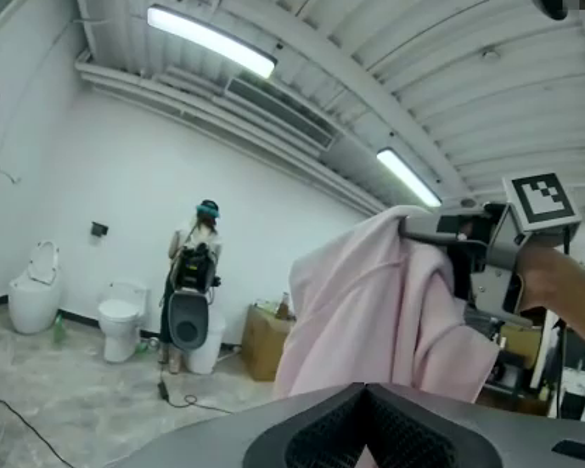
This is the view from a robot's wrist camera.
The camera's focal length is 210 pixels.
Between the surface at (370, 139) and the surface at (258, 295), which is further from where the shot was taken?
The surface at (258, 295).
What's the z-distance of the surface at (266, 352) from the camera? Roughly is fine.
1.9 metres.
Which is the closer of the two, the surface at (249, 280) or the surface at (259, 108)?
The surface at (259, 108).
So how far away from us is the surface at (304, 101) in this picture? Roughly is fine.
2.0 metres.
